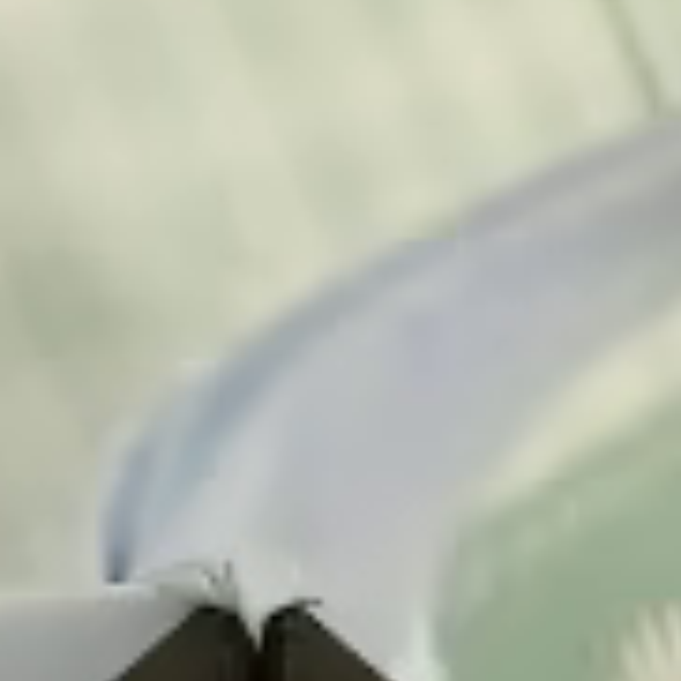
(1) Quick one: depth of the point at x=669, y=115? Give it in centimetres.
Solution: 93.1 cm
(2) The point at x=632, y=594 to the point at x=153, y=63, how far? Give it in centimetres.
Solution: 31.2 cm
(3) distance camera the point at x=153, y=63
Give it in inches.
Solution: 27.6 in
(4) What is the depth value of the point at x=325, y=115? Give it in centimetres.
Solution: 75.9 cm
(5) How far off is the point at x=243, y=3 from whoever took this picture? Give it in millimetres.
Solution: 746 mm
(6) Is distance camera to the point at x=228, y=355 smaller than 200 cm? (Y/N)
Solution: Y
